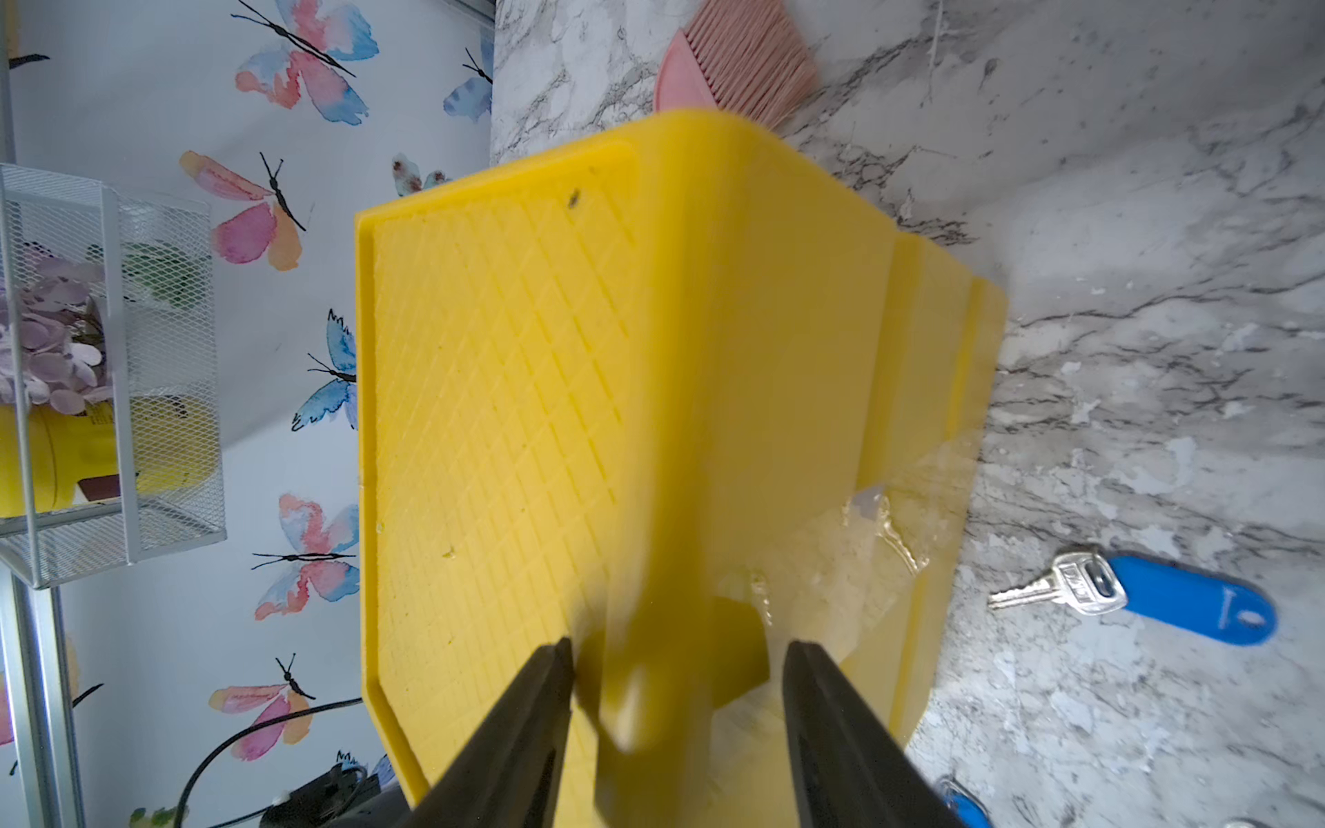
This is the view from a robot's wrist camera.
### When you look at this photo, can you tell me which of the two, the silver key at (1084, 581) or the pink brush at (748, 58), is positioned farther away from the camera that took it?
the pink brush

